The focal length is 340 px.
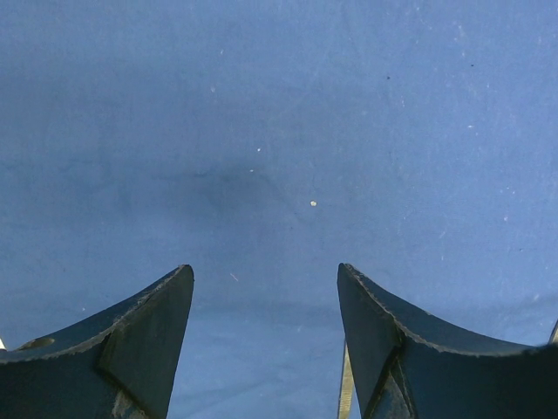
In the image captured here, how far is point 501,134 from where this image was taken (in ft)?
0.757

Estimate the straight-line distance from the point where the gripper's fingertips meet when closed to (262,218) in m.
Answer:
0.067

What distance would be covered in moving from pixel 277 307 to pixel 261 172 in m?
0.095

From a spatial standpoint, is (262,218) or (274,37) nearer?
(274,37)

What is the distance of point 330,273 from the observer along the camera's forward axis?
0.768 ft

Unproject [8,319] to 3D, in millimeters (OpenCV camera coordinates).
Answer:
(-163, 63, 198)

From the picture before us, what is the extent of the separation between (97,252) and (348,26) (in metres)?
0.194

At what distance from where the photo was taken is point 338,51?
0.193 m

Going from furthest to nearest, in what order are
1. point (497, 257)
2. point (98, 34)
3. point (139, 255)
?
point (497, 257) → point (139, 255) → point (98, 34)

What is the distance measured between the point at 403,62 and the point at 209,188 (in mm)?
138

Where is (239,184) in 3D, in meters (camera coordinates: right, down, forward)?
(-0.027, -0.016, 0.203)

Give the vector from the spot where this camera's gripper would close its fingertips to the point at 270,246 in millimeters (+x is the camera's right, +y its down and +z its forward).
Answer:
(-1, -2, 71)

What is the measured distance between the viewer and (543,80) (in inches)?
8.86

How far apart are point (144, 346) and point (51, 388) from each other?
3.9 cm

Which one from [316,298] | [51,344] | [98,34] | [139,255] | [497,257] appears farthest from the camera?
[497,257]

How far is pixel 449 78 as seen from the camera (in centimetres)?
21.1

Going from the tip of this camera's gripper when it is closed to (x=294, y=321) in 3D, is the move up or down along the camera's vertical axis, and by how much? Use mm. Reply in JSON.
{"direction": "down", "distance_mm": 53}

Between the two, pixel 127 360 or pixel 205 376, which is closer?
pixel 127 360

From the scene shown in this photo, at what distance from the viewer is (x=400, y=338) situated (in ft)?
0.244

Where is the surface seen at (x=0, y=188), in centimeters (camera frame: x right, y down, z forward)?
(-15.1, -1.2, 17.8)

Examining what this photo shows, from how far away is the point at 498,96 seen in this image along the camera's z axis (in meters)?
0.222

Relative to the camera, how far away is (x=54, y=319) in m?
0.204

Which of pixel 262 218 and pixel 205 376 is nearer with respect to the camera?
pixel 262 218

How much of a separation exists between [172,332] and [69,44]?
0.489 ft

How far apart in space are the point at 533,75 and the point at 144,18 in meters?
0.241

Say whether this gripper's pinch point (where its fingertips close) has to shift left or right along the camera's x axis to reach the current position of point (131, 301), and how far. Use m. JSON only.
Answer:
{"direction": "left", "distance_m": 0.038}

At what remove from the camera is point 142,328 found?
9.2 cm
